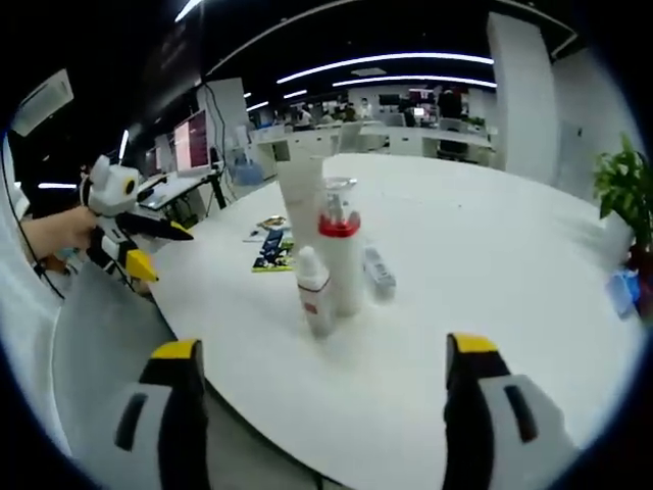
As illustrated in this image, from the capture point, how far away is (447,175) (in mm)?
680

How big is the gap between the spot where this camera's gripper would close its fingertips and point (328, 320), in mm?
106

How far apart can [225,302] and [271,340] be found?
0.116 meters

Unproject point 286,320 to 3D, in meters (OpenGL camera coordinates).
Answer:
(-0.051, -0.102, -0.272)

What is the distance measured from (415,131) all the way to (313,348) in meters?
2.770

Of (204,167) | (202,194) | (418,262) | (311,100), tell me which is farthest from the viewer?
(311,100)

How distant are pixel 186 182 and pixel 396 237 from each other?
719 mm

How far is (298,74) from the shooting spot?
4155mm

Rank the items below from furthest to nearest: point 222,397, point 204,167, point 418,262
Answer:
point 204,167 → point 418,262 → point 222,397

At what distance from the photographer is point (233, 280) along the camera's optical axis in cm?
35.6

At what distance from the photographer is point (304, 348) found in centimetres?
23.1

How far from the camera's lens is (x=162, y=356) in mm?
70

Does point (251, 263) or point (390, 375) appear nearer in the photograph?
point (390, 375)

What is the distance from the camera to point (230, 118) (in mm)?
3928

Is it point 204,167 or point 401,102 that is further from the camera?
point 401,102

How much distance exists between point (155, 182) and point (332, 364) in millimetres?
1571

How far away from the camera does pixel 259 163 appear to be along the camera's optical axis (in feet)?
11.573

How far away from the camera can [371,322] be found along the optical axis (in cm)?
24.9

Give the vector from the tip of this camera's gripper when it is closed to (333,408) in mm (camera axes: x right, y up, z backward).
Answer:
(-3, -106, -36)

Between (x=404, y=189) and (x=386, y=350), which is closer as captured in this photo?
(x=386, y=350)

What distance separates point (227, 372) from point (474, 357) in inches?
10.04

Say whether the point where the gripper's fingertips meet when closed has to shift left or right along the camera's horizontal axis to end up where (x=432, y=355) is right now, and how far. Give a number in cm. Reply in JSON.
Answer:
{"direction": "right", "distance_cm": 10.8}

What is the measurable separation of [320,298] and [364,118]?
5555mm

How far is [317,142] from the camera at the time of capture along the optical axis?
2581 mm

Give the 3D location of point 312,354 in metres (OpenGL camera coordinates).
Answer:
(-0.013, -0.127, -0.222)

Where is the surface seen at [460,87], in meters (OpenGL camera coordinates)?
(3.372, 3.881, -3.378)

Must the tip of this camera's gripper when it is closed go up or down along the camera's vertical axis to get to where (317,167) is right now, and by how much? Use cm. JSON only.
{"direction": "up", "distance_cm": 13.1}
